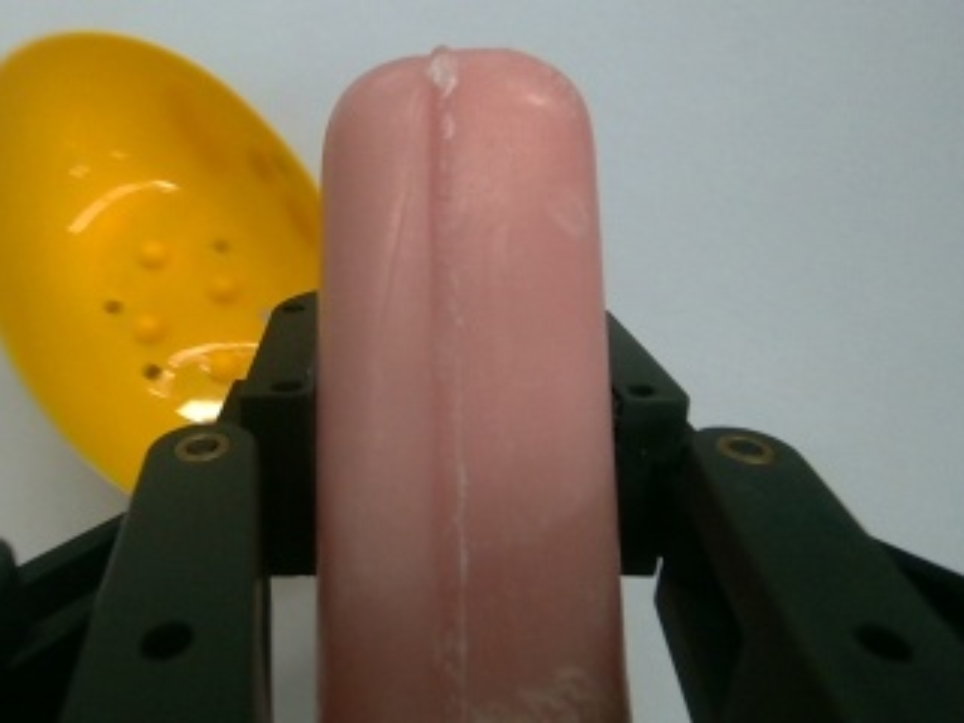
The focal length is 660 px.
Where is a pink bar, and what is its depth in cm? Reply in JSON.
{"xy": [468, 477], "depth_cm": 6.8}
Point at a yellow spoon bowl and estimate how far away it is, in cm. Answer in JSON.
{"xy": [140, 197], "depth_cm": 16.8}
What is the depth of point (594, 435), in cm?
7.2
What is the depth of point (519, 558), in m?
0.07
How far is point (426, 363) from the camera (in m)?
0.07
